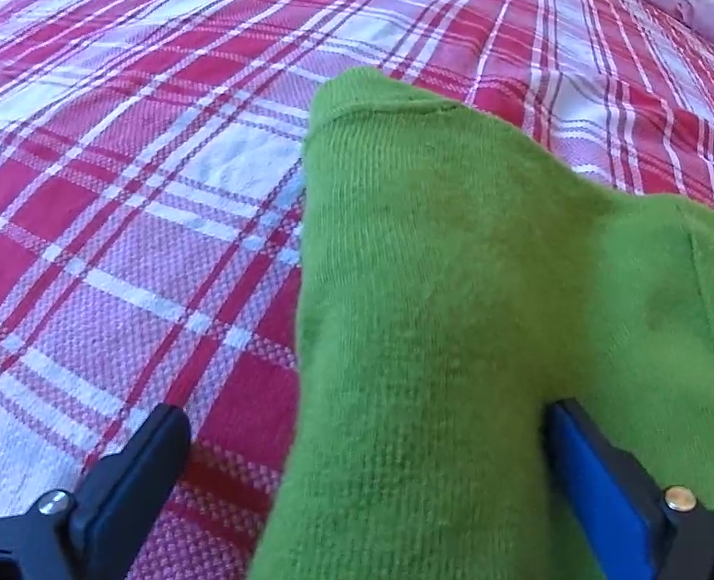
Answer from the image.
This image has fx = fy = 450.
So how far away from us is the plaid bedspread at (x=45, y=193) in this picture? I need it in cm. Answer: about 15.5 cm
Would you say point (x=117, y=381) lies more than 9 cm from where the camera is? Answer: yes
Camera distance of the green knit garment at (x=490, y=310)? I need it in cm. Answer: about 9.7 cm
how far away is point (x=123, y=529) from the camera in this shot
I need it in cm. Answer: about 7.1 cm
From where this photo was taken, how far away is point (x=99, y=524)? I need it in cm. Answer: about 6.4 cm
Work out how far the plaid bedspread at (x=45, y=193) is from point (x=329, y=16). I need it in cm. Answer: about 23.5 cm
